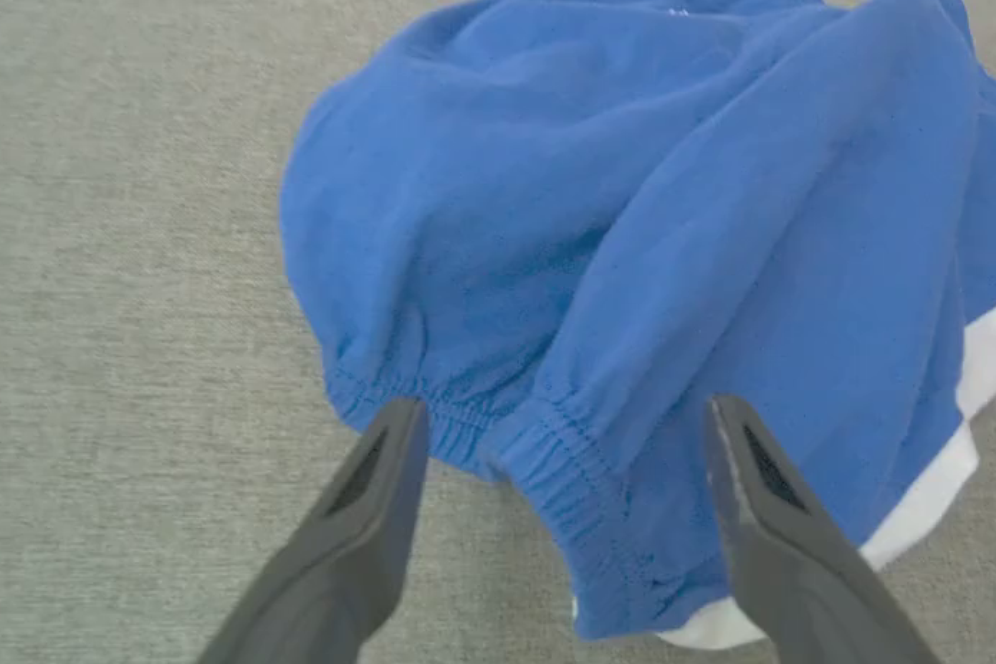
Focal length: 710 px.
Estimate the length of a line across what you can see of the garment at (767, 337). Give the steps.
Physical size ~ 21.4 cm
Opposite edges: (464, 3), (933, 520)
Apparent size = sqrt((933 - 464)**2 + (520 - 3)**2) = 698 px
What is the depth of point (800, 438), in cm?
17.4
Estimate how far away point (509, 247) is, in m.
0.171
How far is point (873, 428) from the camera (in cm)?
17.9
